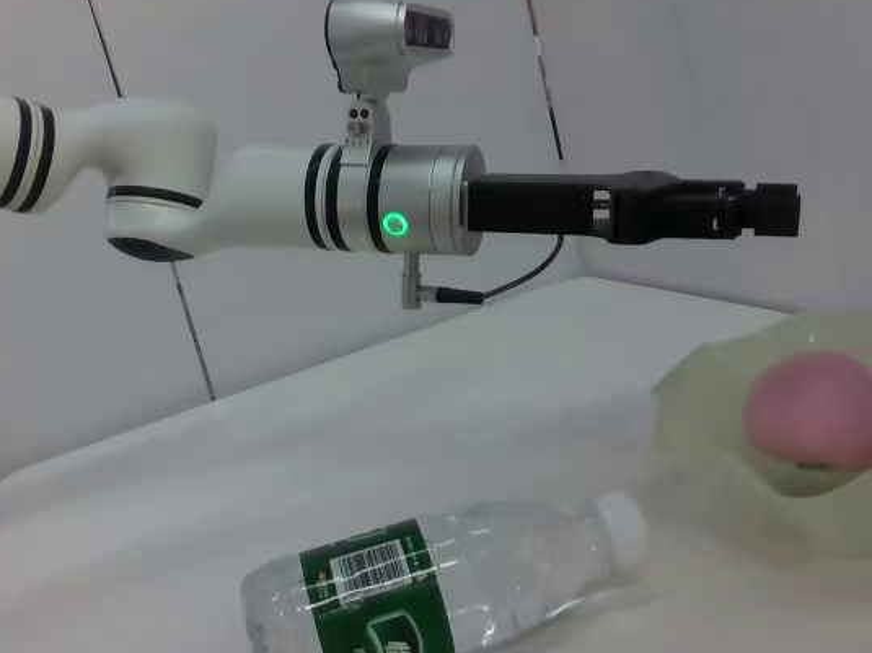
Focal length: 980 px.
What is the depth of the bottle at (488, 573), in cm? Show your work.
Real size ≈ 17.2 cm
Edges: (252, 643), (643, 529)
Apparent size = sqrt((643 - 252)^2 + (643 - 529)^2) = 407 px
Distance from the camera = focal length * real size / apparent size = 980 * 17.2 / 407 = 41.4 cm
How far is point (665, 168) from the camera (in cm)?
84.6
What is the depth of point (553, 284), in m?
1.037
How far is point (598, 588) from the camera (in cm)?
45.0
